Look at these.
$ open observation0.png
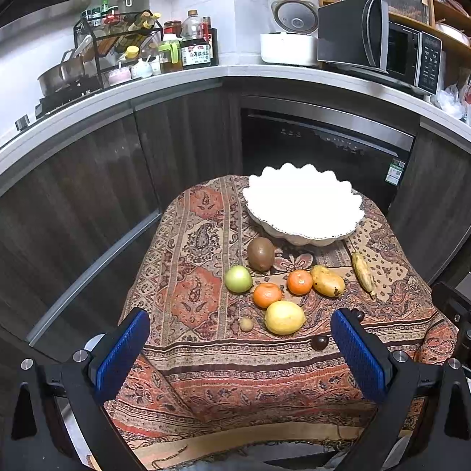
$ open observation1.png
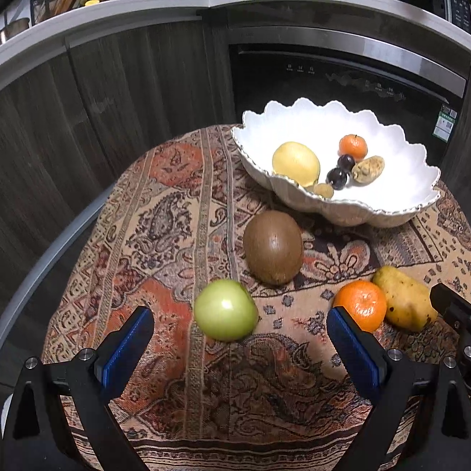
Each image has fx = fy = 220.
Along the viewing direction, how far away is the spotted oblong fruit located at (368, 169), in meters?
0.25 m.
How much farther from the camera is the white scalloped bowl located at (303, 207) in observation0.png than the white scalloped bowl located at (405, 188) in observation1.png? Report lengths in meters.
0.31 m.
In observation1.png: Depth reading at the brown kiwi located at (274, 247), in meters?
0.17 m.
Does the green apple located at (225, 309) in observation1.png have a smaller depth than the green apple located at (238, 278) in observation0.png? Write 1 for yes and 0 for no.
1
